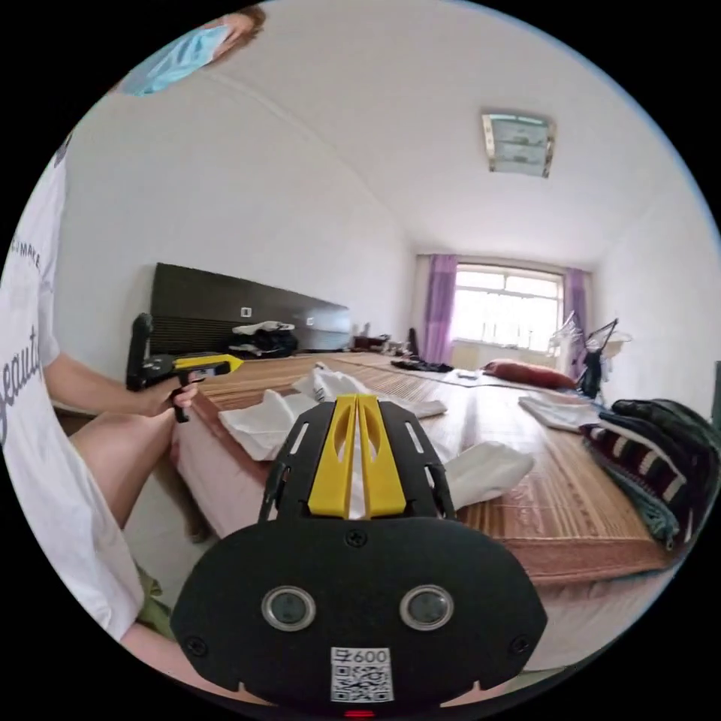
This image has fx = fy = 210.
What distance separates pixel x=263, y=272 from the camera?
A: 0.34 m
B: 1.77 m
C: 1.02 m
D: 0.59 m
B

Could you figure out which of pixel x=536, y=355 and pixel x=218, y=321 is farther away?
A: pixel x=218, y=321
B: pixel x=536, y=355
B

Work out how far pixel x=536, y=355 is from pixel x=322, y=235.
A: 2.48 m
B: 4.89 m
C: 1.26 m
B

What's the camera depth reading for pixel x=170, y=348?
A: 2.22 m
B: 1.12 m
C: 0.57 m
B

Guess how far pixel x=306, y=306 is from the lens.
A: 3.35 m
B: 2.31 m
B

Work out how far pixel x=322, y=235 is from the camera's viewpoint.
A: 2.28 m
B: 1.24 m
A

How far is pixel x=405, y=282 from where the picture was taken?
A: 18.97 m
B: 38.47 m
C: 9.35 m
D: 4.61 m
D

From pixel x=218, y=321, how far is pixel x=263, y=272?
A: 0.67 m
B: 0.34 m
A

